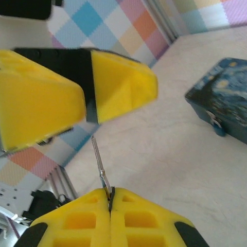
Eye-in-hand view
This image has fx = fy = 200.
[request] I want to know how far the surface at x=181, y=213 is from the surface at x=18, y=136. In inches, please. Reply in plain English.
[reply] Looks like 14.8 in.
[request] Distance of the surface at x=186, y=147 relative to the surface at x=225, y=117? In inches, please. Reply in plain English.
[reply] Around 4.9 in.
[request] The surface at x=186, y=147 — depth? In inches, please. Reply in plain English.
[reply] 18.6 in from the camera.
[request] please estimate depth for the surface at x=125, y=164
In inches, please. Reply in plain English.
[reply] Close to 22.1 in.
